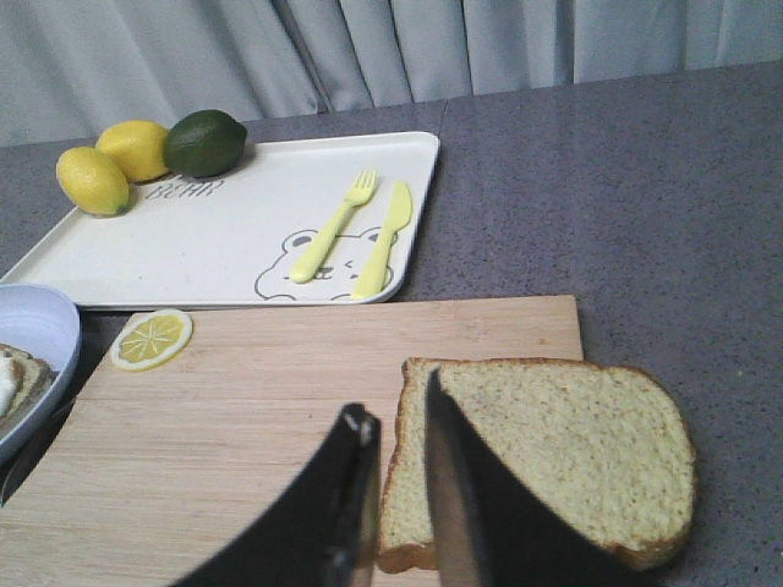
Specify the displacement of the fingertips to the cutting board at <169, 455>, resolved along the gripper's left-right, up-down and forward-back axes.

Approximately 13.2 cm left, 15.0 cm down and 19.7 cm forward.

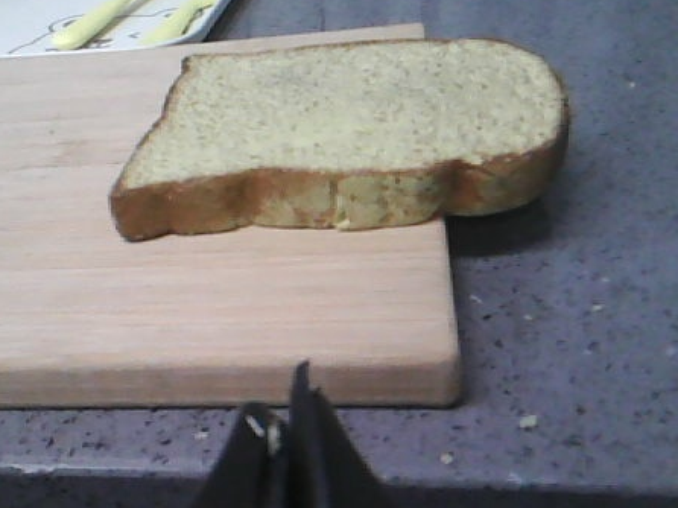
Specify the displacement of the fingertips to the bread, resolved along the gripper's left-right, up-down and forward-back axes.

Approximately 3.0 cm right, 2.2 cm up and 14.4 cm forward.

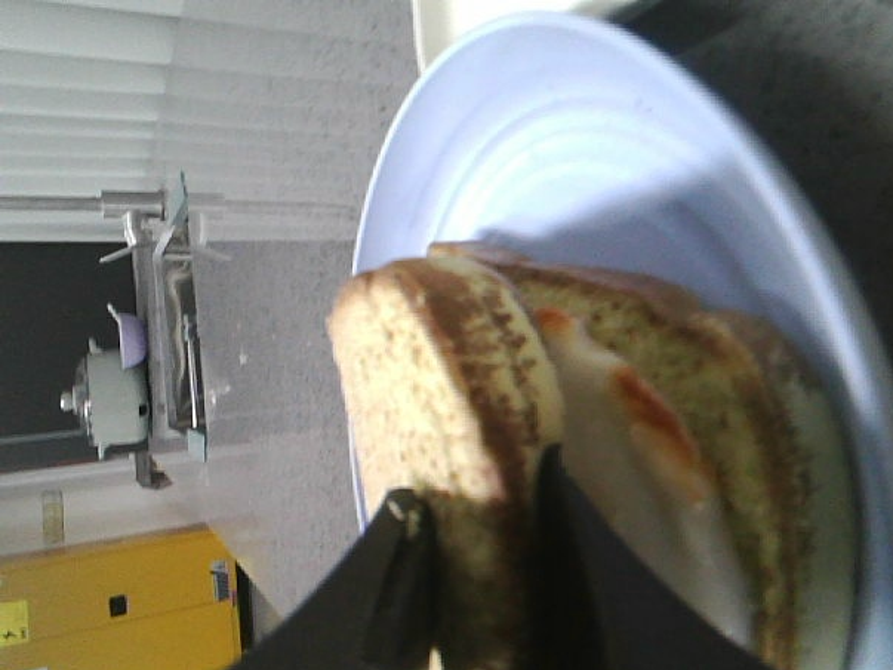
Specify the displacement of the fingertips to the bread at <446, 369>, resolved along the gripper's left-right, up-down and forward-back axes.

Approximately 0.6 cm left, 3.2 cm up and 0.6 cm back.

